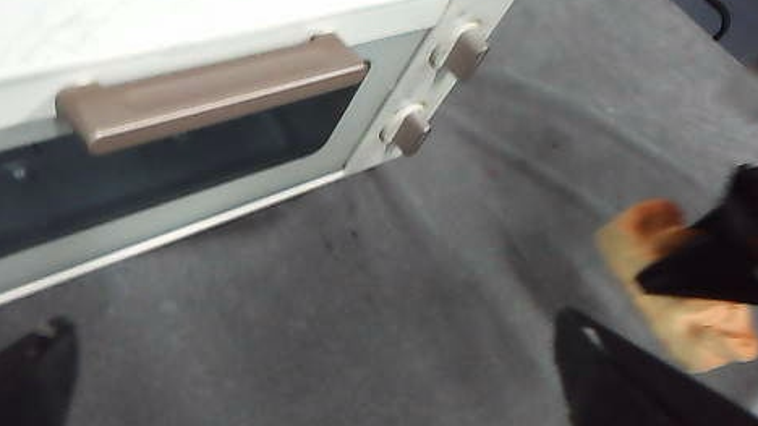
The bar handle sits 18.5 centimetres from the gripper's fingertips.
